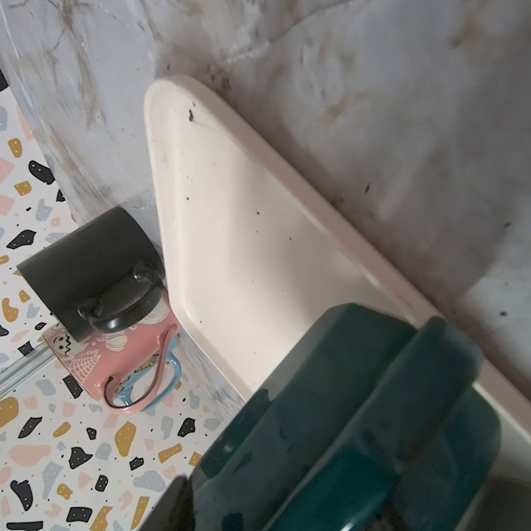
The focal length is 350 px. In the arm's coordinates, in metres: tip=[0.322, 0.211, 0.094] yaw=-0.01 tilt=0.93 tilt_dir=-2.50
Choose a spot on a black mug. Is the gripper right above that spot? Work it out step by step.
Black mug: at (97, 274)
Going straight down, the gripper lands at: (268, 493)
Error right in the picture ≈ -0.224 m
Error up in the picture ≈ -0.133 m, after correcting for the viewing angle (in raw pixels, the point is above the landing spot)
Picture right, in the arm's axes = (cos(yaw), sin(yaw)) = (cos(-0.01), sin(-0.01)) = (1.000, -0.010)
Picture up, in the arm's axes = (-sin(yaw), cos(yaw)) = (0.010, 1.000)
Move = error right × picture right + error up × picture up = -0.224 × (1.000, -0.010) + (-0.133) × (0.010, 1.000) = (-0.225, -0.131) m
Target = tip + move = (0.322, 0.211) + (-0.225, -0.131) = (0.097, 0.080) m
Length of the move = √((-0.225)² + (-0.131)²) = 0.260 m
Lined up (within 0.02 m)? 0.260 ≥ 0.02, so no
